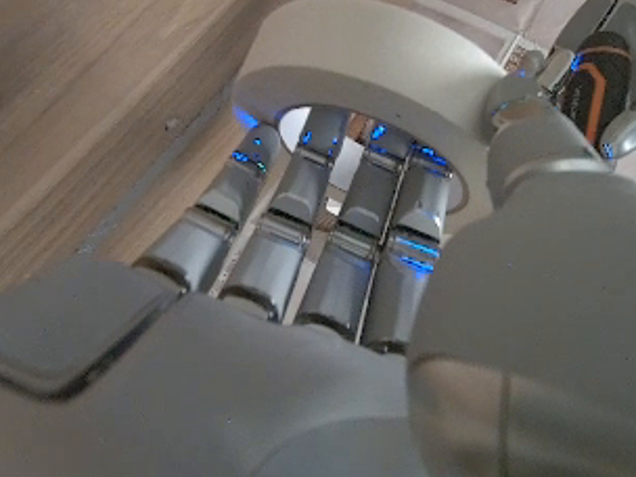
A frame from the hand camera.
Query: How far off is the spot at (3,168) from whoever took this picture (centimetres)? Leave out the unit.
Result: 23.9
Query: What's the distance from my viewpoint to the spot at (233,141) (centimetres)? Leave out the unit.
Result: 45.9
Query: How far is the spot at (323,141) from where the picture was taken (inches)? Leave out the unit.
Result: 5.4
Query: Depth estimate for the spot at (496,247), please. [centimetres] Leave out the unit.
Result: 6.0
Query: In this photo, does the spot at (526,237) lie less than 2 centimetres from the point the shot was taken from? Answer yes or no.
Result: No.
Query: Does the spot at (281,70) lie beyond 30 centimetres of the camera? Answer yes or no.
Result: No.
